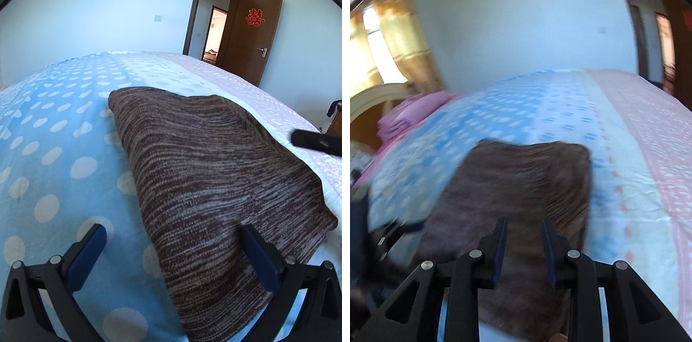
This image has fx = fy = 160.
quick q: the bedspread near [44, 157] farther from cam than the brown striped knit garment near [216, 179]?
Yes.

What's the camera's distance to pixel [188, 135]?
About 5.6 inches.

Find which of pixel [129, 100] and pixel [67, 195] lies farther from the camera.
Pixel [129, 100].

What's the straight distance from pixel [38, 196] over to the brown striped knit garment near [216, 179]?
About 6.4 inches.

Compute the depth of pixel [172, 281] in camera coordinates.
About 2.9 inches.

